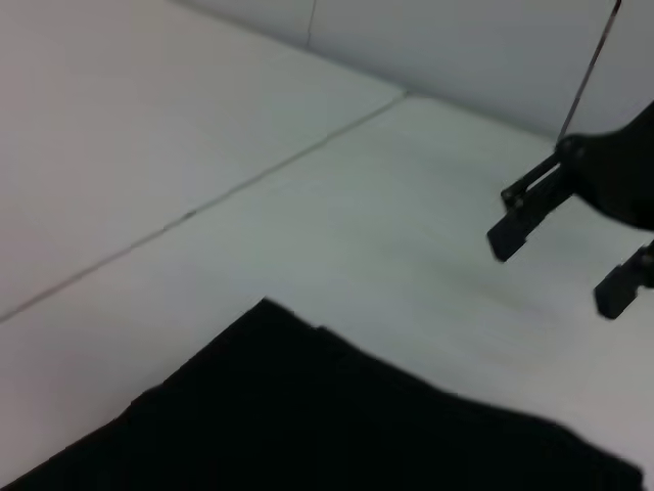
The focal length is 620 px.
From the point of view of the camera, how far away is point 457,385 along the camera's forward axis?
0.39 m

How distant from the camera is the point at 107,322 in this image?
37.7 cm

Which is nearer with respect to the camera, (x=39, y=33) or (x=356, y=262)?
(x=356, y=262)

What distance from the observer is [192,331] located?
0.38 m

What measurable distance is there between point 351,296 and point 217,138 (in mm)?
260

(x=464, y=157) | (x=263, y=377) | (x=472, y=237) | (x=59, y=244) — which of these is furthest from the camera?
(x=464, y=157)

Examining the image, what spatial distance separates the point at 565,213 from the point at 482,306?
223mm

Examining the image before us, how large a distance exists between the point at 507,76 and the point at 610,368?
0.47 meters

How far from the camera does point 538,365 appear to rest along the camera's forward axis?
42.1 cm

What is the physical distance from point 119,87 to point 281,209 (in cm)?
27.3

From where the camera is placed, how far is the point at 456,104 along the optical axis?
2.747 ft

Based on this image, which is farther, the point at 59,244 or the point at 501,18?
the point at 501,18

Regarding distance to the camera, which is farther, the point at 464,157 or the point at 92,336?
the point at 464,157

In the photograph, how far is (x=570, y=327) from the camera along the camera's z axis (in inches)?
18.37

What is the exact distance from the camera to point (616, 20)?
2.325 ft

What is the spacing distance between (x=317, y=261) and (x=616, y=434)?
229 millimetres

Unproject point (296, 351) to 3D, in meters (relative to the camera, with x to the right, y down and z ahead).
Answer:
(-0.014, 0.062, 0.377)

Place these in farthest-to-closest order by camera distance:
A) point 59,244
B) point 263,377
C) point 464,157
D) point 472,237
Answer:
1. point 464,157
2. point 472,237
3. point 59,244
4. point 263,377

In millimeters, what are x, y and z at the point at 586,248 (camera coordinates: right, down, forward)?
(245, -1, 579)

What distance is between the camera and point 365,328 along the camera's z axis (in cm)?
41.8

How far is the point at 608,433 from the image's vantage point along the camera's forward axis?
0.38 m

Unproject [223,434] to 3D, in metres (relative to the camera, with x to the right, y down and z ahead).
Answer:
(-0.049, 0.094, 0.317)

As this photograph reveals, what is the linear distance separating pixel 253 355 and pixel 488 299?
202 millimetres
